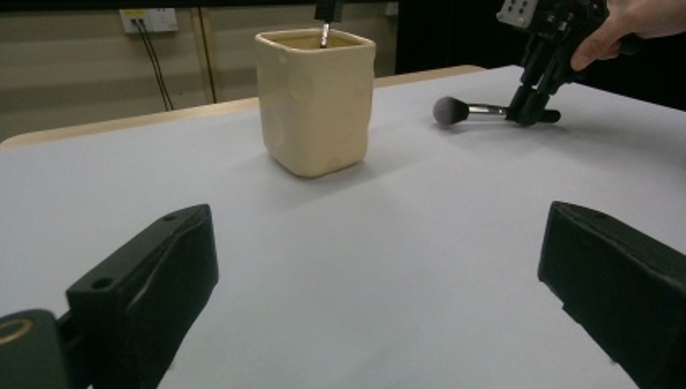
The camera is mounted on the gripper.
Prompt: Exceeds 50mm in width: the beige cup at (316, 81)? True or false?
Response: True

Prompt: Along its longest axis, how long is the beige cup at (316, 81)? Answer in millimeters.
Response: 136mm

